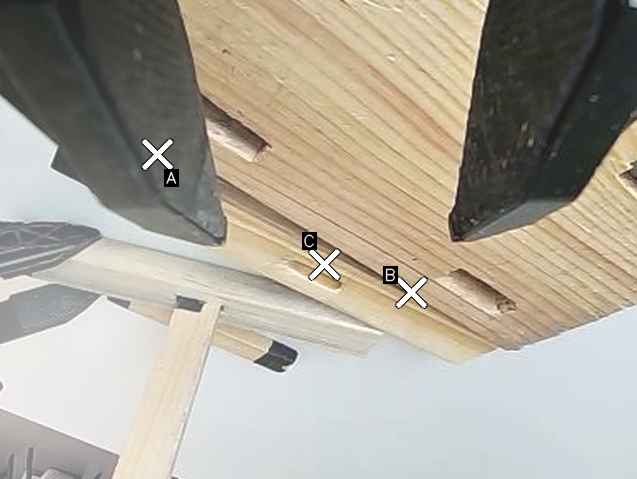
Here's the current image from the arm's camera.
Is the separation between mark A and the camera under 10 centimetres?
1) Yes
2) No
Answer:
1
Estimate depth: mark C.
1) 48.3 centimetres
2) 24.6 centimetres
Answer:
2
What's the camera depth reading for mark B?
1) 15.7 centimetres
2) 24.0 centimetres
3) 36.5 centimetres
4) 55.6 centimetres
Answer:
2
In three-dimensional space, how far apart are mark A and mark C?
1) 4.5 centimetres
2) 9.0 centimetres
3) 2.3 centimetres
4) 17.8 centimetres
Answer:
4
